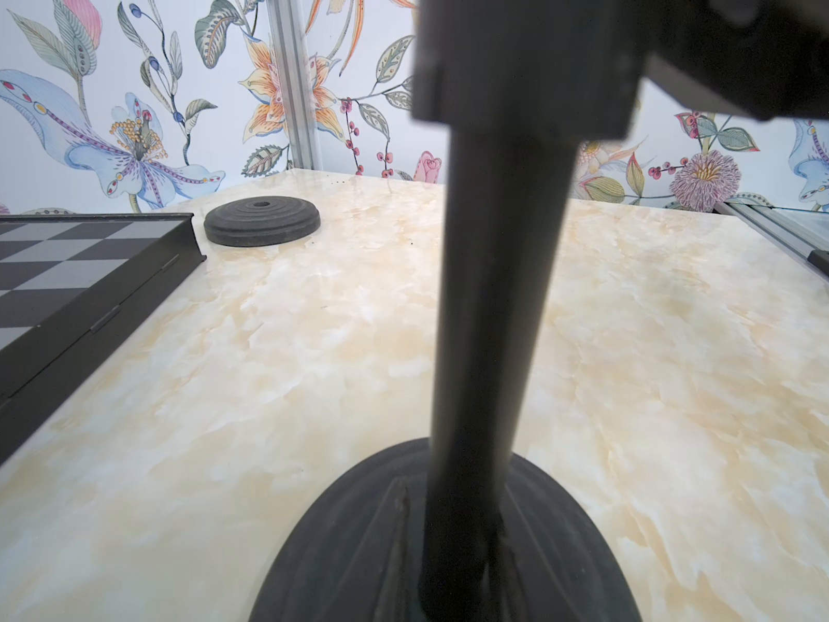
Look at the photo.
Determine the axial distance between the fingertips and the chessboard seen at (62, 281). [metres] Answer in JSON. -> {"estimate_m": 0.116}
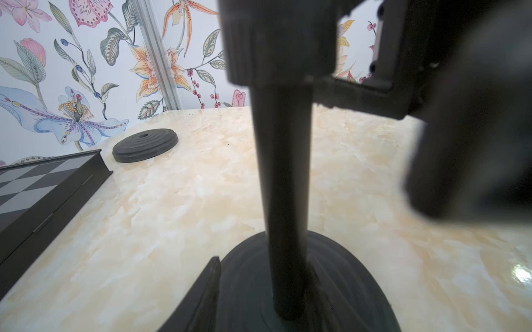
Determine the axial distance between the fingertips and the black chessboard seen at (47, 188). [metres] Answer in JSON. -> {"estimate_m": 0.103}
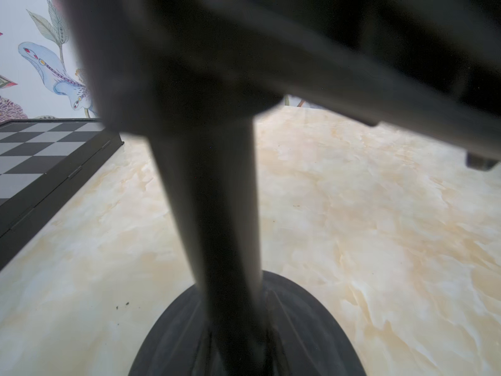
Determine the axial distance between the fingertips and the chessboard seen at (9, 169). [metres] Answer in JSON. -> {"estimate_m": 0.119}
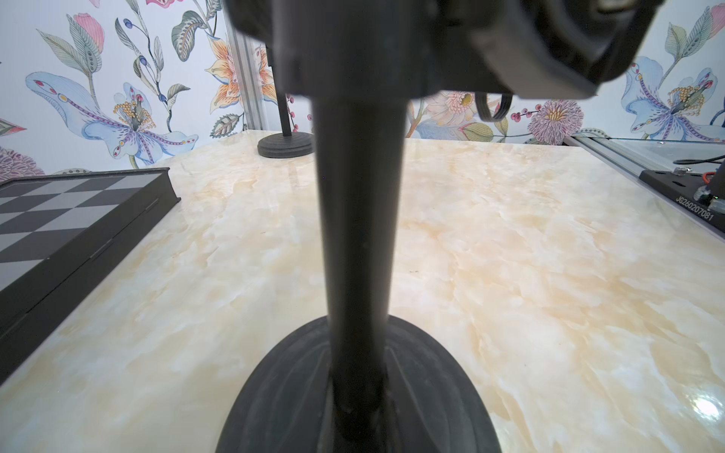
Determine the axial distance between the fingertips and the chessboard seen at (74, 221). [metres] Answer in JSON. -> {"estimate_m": 0.114}
